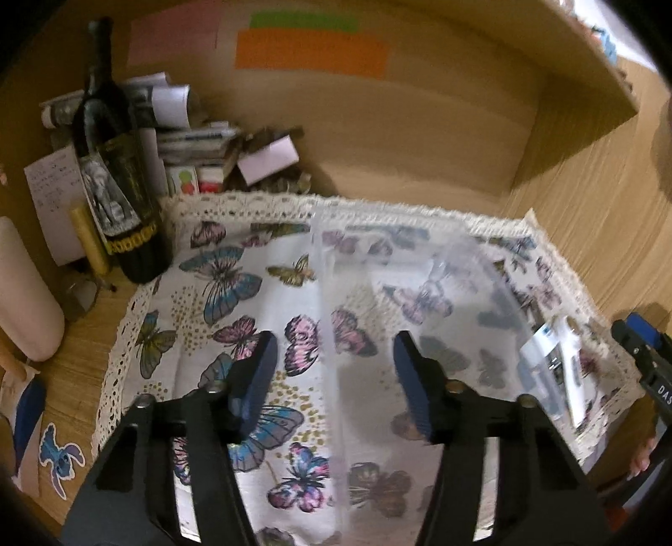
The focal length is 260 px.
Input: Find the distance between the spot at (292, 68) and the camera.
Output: 0.261 meters.
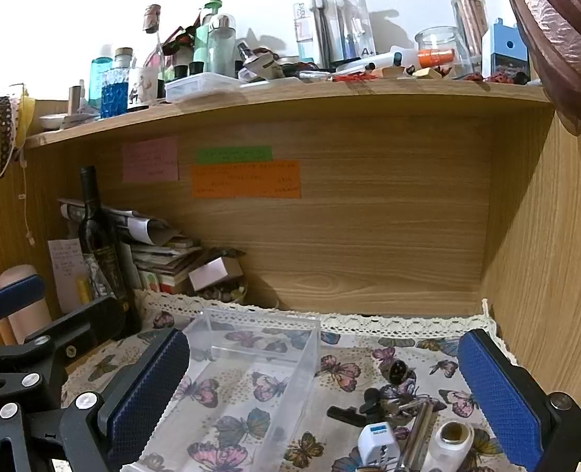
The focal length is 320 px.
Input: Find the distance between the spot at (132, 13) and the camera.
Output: 0.540 meters.
